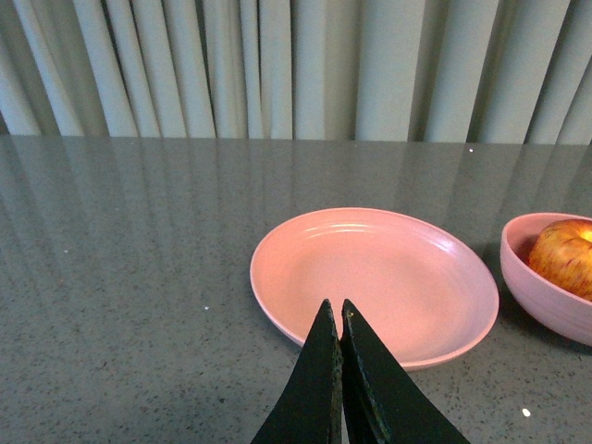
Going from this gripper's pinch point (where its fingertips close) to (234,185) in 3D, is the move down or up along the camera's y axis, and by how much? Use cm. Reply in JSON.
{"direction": "up", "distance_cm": 7.9}

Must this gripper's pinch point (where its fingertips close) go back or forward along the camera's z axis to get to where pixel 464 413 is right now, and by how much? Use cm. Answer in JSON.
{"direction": "forward", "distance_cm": 12.3}

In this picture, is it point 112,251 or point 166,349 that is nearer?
point 166,349

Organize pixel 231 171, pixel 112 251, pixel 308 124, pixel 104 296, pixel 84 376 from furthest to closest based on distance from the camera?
pixel 308 124 > pixel 231 171 > pixel 112 251 > pixel 104 296 > pixel 84 376

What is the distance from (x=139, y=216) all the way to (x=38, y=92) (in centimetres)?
42.0

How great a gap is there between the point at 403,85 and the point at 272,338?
506mm

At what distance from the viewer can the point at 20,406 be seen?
223 millimetres

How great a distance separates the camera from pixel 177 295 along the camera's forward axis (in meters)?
0.311

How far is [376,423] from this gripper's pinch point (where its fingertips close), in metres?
0.040

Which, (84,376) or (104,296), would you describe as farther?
(104,296)

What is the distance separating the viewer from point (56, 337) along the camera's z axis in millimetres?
270

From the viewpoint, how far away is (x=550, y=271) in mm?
281

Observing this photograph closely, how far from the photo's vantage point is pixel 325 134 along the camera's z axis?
2.203 feet

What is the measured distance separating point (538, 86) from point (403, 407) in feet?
2.354

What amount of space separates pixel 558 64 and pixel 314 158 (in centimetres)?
42.2

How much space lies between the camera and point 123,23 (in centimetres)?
55.6

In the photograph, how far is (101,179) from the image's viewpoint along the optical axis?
1.696ft

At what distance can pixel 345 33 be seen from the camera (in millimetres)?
588

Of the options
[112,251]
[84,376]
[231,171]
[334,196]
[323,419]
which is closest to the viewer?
[323,419]

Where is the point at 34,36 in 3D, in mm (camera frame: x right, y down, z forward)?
(-409, -299, 574)

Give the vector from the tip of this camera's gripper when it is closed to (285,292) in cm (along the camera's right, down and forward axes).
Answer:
(-1.7, 3.2, 20.1)

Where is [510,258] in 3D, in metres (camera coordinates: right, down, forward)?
(0.161, 0.023, 0.275)

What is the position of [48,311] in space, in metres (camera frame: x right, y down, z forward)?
(-0.197, 0.067, 0.292)

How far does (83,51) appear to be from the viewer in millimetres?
602

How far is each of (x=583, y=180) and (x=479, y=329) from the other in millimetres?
443

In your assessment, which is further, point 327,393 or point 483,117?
point 483,117

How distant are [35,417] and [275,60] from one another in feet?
1.756
